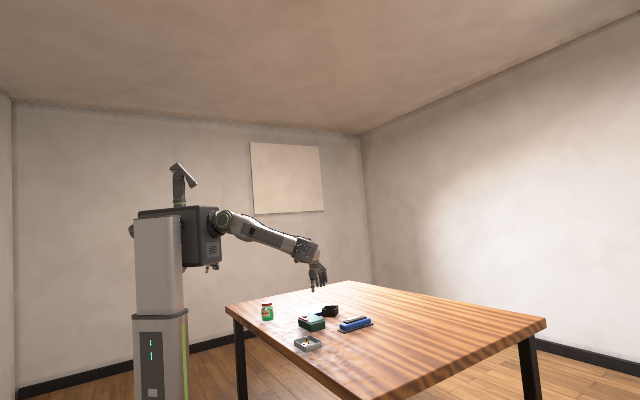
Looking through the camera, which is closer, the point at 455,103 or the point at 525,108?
the point at 525,108

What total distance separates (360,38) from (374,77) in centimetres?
70.0

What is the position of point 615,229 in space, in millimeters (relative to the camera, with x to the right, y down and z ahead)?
(2235, 223, 2403)

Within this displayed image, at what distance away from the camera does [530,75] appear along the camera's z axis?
2865 millimetres

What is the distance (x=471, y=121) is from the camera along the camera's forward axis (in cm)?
336.3

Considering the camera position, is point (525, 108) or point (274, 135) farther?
point (274, 135)

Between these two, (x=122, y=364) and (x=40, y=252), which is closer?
(x=40, y=252)

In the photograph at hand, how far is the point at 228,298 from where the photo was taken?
12.086 ft

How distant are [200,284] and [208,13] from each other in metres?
2.709

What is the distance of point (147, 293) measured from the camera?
141.8 centimetres

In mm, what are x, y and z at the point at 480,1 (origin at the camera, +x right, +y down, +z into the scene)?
(1021, -1263, 2022)

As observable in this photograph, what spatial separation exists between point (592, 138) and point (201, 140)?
3735mm

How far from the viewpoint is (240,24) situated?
2.056 meters

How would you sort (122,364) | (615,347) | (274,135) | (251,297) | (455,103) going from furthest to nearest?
1. (274,135)
2. (251,297)
3. (455,103)
4. (122,364)
5. (615,347)

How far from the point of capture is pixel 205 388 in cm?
261.9

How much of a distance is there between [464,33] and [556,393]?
261.9cm

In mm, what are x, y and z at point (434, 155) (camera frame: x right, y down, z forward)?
(1361, -529, 3777)

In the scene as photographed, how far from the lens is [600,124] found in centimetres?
245.8

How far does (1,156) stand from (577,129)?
470.3 centimetres

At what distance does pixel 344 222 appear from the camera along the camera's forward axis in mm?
4647

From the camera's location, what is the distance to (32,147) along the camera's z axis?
291.6 centimetres

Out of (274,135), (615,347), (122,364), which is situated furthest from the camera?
(274,135)

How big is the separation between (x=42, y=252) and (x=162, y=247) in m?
2.347
